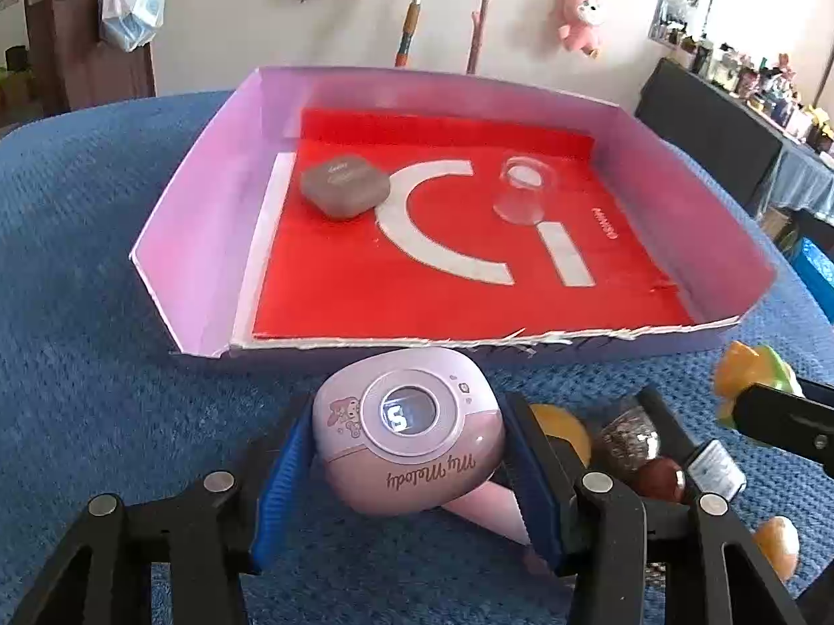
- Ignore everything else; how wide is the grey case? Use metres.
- Around 0.055 m across.
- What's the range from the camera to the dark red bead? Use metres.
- Roughly 0.135 m from the viewpoint.
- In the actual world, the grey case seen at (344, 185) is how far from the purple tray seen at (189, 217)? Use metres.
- Approximately 0.107 m.
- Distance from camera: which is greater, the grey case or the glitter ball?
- Probably the grey case.
